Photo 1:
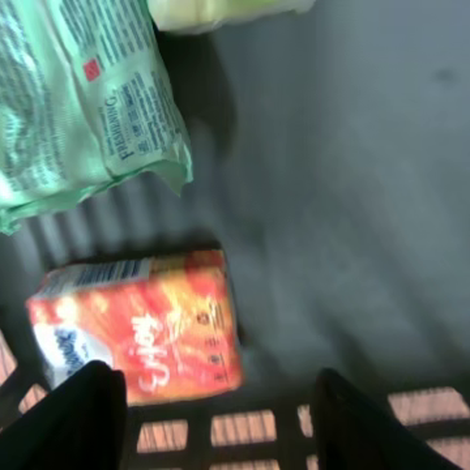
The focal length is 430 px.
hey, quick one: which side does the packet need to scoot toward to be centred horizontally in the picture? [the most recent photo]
Right

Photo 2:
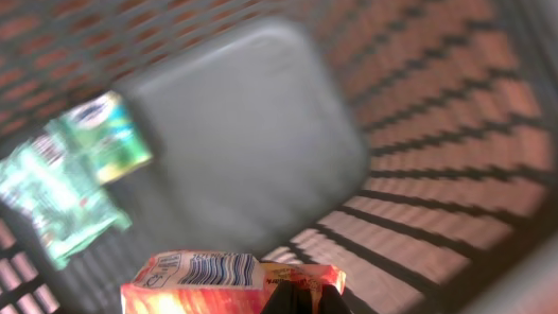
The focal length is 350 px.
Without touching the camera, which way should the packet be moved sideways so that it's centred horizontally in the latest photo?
Right

